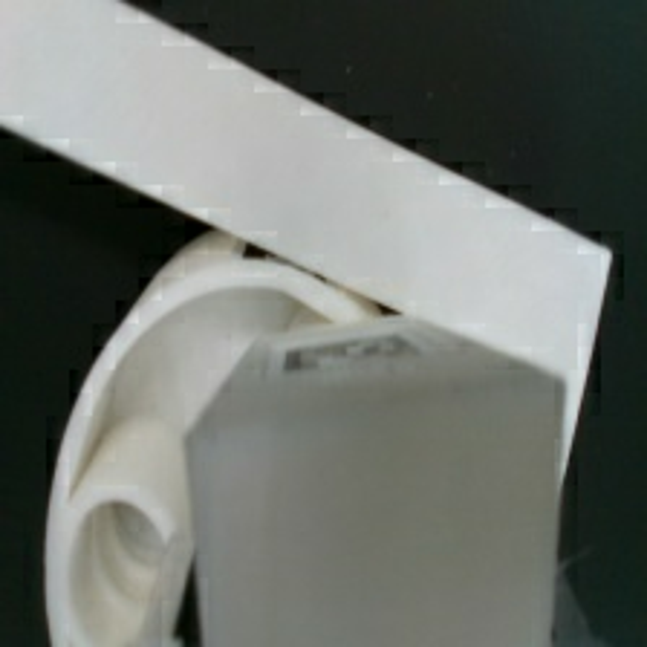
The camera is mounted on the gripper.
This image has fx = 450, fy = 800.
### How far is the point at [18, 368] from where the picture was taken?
134 millimeters

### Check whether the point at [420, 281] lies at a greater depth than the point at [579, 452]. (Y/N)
N

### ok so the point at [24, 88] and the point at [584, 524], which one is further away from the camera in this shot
the point at [584, 524]

